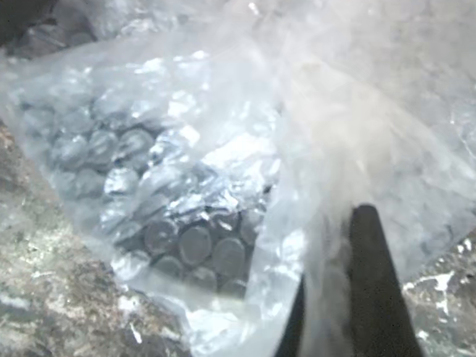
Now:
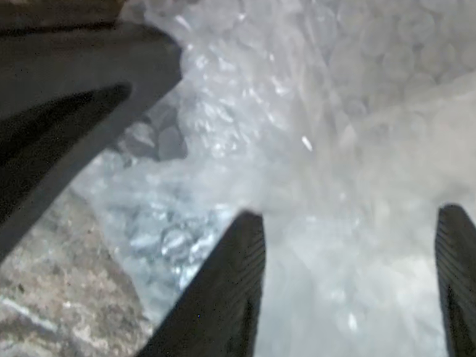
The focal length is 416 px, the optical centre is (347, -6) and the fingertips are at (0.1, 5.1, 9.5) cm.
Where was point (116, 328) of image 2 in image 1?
[90, 290]
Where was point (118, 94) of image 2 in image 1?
out of view
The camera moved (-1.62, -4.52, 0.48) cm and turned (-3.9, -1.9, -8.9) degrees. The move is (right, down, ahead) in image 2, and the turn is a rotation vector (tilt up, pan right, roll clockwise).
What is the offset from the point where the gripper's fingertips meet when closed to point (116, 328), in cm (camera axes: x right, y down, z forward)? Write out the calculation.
In image 1: (90, 290)
Lens distortion: small
Without the rotation = (90, 290) rotated by (3.9, 1.9, 8.9) degrees = (81, 205)
Disparity in y = 205 − 328 = -123 px
Pixels from centre = 205 − (-6) = 211 px
Depth = (focal length × move down − pixels from centre × move ahead) ÷ disparity = (416 × (-4.52) − 211 × 0.48) ÷ (-123) = (-1880.32 − 101.28) ÷ (-123) = -1981.6 ÷ (-123) = 16.1 cm
Right of the camera ≈ -9.0 cm
Down from the camera ≈ 12.1 cm
From the fingertips = (right, down, depth) − fingertips = (-9.0, 12.1, 16.1) − (0.1, 5.1, 9.5) = (-9.1, 7.0, 6.6) cm
If I closed now, would that point be between the fingertips? no
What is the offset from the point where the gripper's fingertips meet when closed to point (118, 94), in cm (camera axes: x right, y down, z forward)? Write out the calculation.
In image 1: out of view, so can't triangulate
Depth by eye ≈ 10.2 cm
Right of the camera ≈ -5.6 cm
Down from the camera ≈ 2.3 cm
From the fingertips = (right, down, depth) − fingertips = (-5.6, 2.3, 10.2) − (0.1, 5.1, 9.5) = (-5.7, -2.8, 0.7) cm
If I closed now, would that point be between the fingertips? no
